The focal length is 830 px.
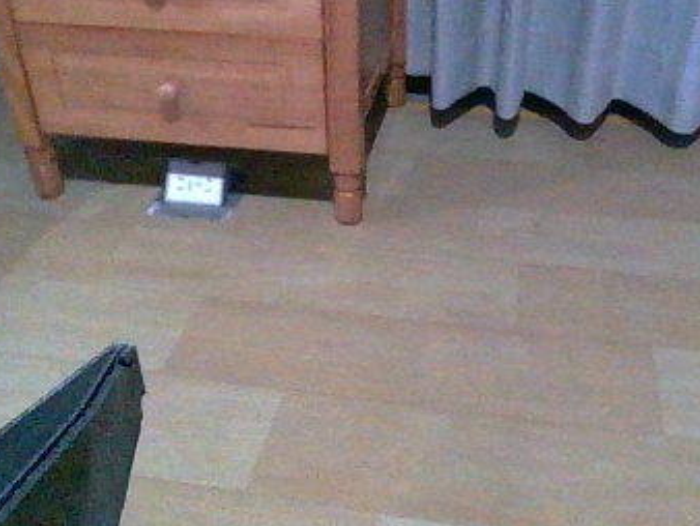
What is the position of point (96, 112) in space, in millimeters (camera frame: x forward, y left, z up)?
(1018, 310, 185)

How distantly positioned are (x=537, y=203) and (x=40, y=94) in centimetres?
65.6

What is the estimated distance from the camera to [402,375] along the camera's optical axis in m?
0.87

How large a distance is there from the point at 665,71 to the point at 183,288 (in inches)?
28.42

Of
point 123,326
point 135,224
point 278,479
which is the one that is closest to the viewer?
point 278,479

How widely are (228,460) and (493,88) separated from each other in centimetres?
69.2

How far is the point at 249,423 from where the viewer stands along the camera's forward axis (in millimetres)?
824

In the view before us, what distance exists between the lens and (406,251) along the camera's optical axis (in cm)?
104.3

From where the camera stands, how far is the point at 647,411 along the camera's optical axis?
817 millimetres

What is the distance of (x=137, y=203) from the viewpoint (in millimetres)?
1139

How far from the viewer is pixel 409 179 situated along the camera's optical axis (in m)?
1.17

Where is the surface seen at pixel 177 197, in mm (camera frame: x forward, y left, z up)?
(1114, 229, 88)

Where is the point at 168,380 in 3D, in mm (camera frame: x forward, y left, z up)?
(875, 185, -119)

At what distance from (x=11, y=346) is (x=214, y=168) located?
0.37 meters

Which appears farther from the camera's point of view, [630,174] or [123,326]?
[630,174]

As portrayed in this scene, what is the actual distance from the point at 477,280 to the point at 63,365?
18.56 inches

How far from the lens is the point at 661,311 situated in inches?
36.85

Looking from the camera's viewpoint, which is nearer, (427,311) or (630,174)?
(427,311)

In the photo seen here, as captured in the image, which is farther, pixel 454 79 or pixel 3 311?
pixel 454 79

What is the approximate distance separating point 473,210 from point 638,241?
220 millimetres

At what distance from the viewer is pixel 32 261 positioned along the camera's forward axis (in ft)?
3.41

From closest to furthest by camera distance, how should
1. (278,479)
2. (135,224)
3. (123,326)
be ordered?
(278,479)
(123,326)
(135,224)

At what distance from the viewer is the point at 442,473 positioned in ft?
2.52
